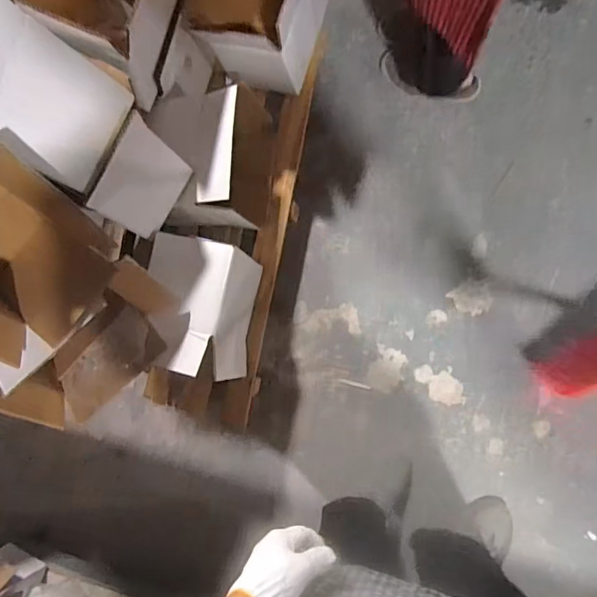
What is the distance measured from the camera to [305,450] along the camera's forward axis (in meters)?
1.150

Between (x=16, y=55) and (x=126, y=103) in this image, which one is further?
(x=126, y=103)

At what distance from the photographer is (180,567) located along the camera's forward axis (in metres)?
1.214

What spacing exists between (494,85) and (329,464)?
3.203ft

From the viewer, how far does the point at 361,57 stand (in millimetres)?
1253

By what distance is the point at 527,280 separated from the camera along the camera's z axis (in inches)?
43.37

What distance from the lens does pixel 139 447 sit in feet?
4.123

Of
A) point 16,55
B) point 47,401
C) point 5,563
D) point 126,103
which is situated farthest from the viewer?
point 5,563

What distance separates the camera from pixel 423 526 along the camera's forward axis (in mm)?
1063

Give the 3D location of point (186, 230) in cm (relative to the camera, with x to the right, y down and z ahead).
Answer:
(-27.3, -16.4, 113.8)

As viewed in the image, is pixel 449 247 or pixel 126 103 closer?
pixel 126 103

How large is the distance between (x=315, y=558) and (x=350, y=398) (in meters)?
0.647

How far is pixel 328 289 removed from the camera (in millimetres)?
1177

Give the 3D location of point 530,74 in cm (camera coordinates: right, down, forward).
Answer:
(52.6, -50.9, 116.1)

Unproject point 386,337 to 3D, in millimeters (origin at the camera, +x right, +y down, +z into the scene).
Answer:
(205, 94, 1138)

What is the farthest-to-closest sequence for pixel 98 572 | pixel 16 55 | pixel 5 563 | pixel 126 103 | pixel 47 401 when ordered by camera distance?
pixel 98 572 → pixel 5 563 → pixel 47 401 → pixel 126 103 → pixel 16 55

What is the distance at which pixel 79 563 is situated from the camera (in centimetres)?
123.2

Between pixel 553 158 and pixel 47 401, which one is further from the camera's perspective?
pixel 553 158

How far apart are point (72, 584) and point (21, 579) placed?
11.7 cm

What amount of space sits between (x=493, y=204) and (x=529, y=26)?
1.458 feet

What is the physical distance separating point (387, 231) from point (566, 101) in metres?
0.469

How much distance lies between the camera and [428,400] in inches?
43.68

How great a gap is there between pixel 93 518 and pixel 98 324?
0.736 m
